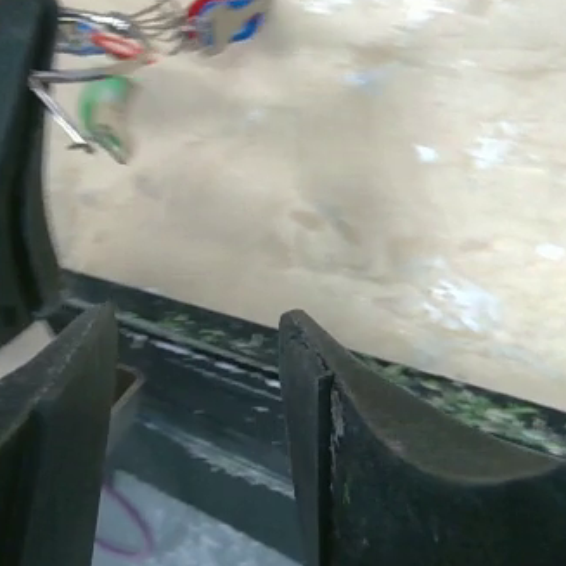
Query: Would the gripper still be short of the green-tagged key at (x=102, y=109) after advancing 150 millimeters in the direction it points? Reply YES or NO.
Result: YES
Query: For the next grasp on the green-tagged key at (x=102, y=109), shift left or shift right?
Result: left
